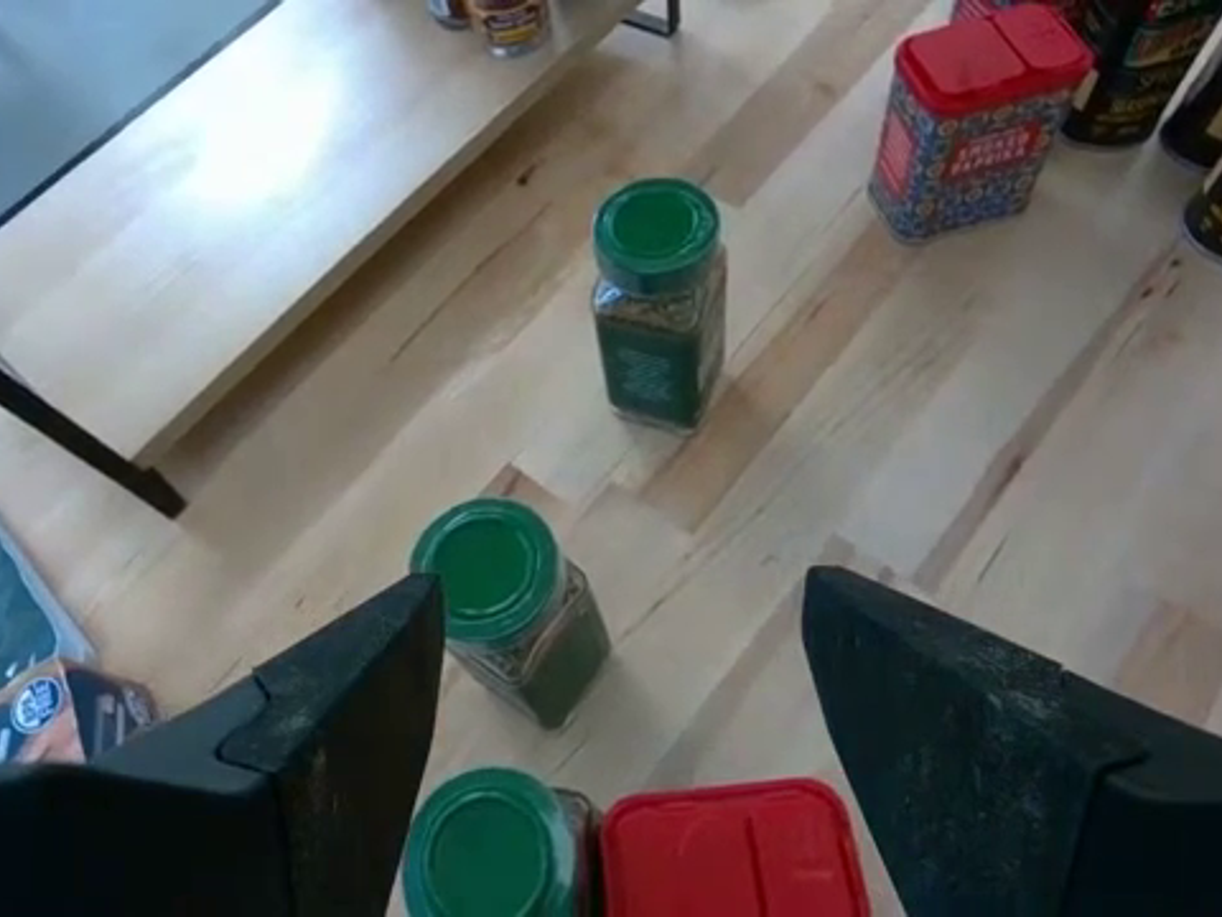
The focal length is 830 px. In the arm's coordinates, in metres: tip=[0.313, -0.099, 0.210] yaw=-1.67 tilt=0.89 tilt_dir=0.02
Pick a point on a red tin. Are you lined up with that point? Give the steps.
Red tin: at (737, 852)
Going straight down, the gripper lands at: (649, 789)
Gap right in the image ~ 0.022 m
Gap up in the image ~ -0.016 m
Image right, in the arm's axes = (cos(yaw), sin(yaw)) = (cos(-1.67), sin(-1.67)) = (-0.099, -0.995)
Image up, in the arm's axes = (-sin(yaw), cos(yaw)) = (0.995, -0.099)
Move = gap right * image right + gap up * image up = 0.022 * (-0.099, -0.995) + (-0.016) * (0.995, -0.099) = (-0.018, -0.020) m
Goal = tip + move = (0.313, -0.099) + (-0.018, -0.020) = (0.295, -0.119) m
Length of the move = sqrt((-0.018)**2 + (-0.020)**2) = 0.027 m
Lined up (within 0.02 m)? 0.027 >= 0.02, so no
